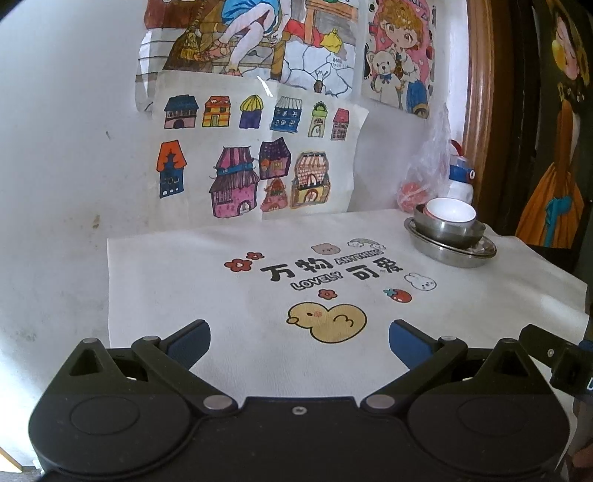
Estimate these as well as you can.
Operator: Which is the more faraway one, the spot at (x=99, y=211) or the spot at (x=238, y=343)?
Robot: the spot at (x=99, y=211)
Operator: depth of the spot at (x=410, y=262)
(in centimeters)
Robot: approx. 37.0 cm
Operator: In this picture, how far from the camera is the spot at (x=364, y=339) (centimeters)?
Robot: approx. 22.0 cm
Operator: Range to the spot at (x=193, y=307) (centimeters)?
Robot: approx. 23.4 cm
